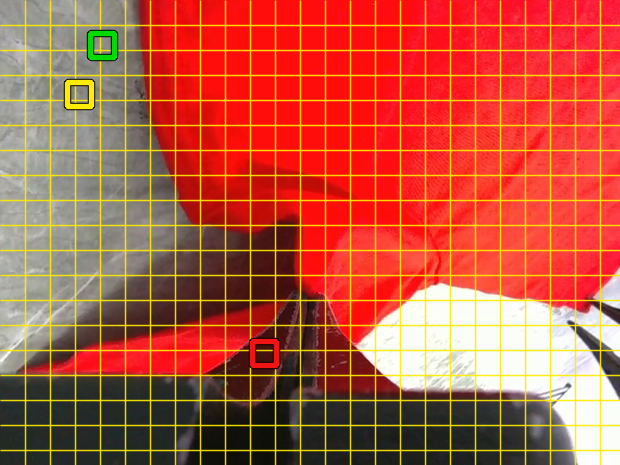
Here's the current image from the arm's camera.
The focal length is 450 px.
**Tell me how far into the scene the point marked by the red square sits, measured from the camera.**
9.2 cm.

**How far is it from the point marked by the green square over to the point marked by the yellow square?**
1.6 cm.

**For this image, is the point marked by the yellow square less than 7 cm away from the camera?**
No.

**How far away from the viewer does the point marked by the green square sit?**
13.2 cm.

